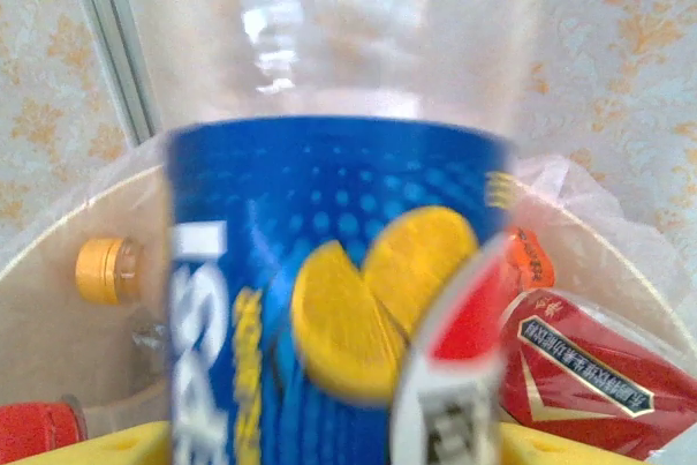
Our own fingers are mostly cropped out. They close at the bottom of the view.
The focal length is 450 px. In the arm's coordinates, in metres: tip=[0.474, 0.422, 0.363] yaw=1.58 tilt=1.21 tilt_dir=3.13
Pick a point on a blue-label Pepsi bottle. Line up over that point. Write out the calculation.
Blue-label Pepsi bottle: at (328, 300)
Going straight down, the gripper lands at: (334, 442)
Gap right in the picture ≈ -0.002 m
Gap up in the picture ≈ 0.001 m
Picture right, in the arm's axes = (cos(yaw), sin(yaw)) = (cos(1.58), sin(1.58)) = (-0.009, 1.000)
Picture up, in the arm's axes = (-sin(yaw), cos(yaw)) = (-1.000, -0.009)
Move = gap right × picture right + gap up × picture up = -0.002 × (-0.009, 1.000) + 0.001 × (-1.000, -0.009) = (-0.001, -0.002) m
Target = tip + move = (0.474, 0.422) + (-0.001, -0.002) = (0.473, 0.420) m
Length of the move = √((-0.001)² + (-0.002)²) = 0.002 m
Lined up to begin with (within 0.02 m)? 0.002 < 0.02, so yes
